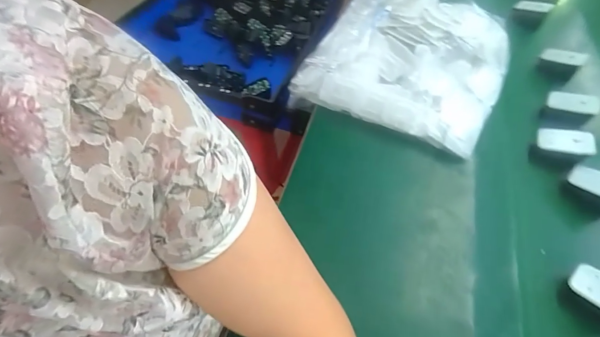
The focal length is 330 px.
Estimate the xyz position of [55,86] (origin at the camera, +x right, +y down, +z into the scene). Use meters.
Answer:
(-0.089, -0.030, 0.127)

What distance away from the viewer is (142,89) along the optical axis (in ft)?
0.525

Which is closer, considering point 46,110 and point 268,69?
point 46,110

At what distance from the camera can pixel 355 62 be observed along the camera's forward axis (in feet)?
1.664

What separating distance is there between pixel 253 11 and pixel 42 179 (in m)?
0.868

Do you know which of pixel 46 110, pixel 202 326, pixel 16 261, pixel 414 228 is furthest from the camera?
pixel 414 228

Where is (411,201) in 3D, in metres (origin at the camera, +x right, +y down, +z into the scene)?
(0.144, 0.043, 0.409)

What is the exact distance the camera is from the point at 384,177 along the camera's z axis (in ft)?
1.396

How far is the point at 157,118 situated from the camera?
16.1cm

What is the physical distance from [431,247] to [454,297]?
58mm

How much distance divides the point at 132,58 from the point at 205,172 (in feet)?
0.211

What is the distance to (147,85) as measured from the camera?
0.162 m

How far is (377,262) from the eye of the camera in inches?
14.95

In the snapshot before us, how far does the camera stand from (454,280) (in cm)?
36.5

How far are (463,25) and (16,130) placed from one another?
1.937 feet

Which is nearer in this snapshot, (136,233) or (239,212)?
(136,233)

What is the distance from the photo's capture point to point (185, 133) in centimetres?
16.9

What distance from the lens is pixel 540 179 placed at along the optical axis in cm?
45.2

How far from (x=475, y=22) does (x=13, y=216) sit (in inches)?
23.85

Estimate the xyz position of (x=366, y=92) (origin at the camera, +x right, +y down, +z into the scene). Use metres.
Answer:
(0.101, -0.113, 0.480)

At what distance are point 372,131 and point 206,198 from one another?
334mm

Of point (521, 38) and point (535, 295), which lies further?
point (521, 38)

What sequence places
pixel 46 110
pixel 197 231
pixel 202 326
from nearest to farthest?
pixel 46 110
pixel 197 231
pixel 202 326
